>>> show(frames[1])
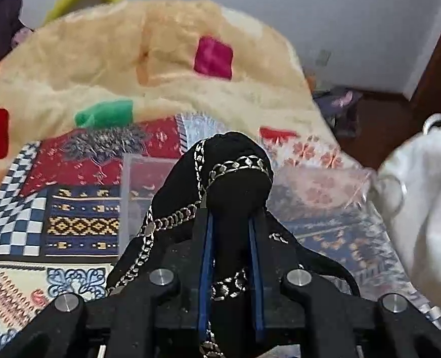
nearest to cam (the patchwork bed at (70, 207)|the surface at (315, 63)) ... patchwork bed at (70, 207)
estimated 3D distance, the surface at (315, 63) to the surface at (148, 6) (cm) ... 133
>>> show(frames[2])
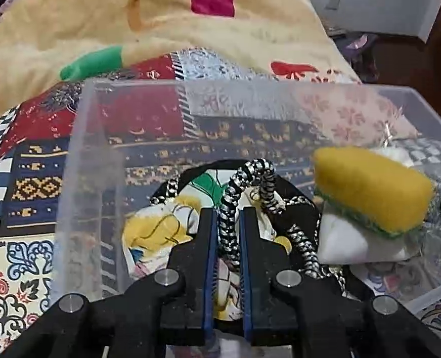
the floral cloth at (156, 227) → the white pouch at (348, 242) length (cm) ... 10
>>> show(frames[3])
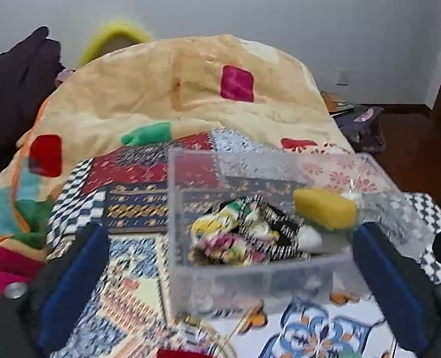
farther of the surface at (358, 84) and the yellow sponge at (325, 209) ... surface at (358, 84)
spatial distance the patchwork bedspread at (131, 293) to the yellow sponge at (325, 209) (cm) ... 20
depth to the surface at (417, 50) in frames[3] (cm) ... 166
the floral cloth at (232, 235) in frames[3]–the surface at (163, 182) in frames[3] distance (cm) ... 16
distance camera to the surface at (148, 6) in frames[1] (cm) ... 58
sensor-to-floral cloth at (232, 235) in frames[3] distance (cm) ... 27
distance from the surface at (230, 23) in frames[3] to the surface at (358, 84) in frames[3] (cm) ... 93
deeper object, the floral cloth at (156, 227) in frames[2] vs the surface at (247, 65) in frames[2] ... surface at (247, 65) in frames[2]
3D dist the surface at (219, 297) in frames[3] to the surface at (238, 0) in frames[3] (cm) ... 144
